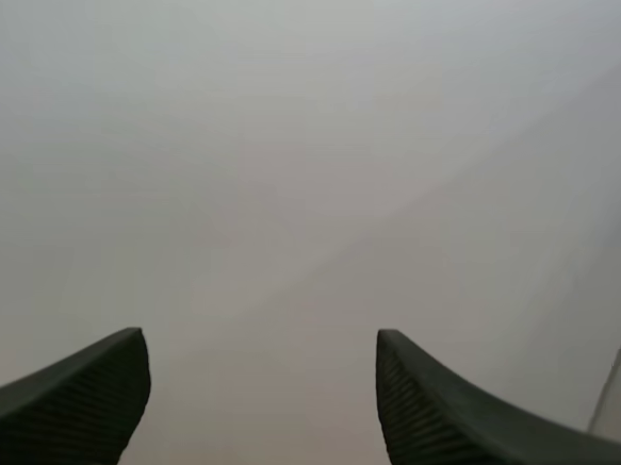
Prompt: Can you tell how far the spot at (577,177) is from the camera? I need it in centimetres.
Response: Its depth is about 39.1 cm.

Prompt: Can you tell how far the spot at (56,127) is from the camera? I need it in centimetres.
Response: Its depth is about 33.0 cm.

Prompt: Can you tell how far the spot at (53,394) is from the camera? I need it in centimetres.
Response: Its depth is about 7.6 cm.

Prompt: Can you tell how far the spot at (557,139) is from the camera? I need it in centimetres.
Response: Its depth is about 37.6 cm.

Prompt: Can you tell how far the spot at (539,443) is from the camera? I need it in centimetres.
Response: Its depth is about 5.8 cm.

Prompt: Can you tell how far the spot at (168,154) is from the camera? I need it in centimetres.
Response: Its depth is about 34.8 cm.

